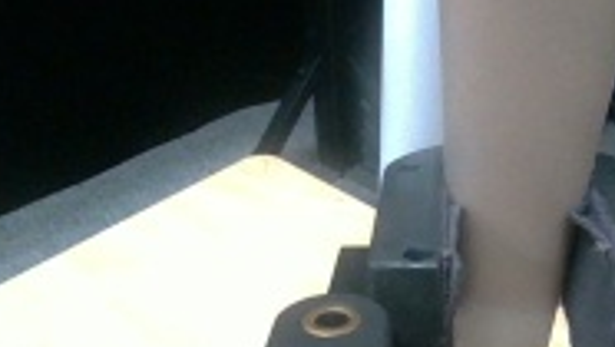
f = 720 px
What's the distance to the surface at (457, 199) from the camera position? In cm, please. Format: JSON
Answer:
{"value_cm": 8.7}
I want the one farther from the camera, the surface at (381, 249) or the surface at (11, 24). Format: JSON
Answer:
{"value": "surface at (11, 24)"}
The surface at (14, 123) is how far from the camera? In cm, please. Format: JSON
Answer:
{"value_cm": 154.9}
Range to the surface at (477, 332)? In cm, please. Format: JSON
Answer:
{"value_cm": 9.6}
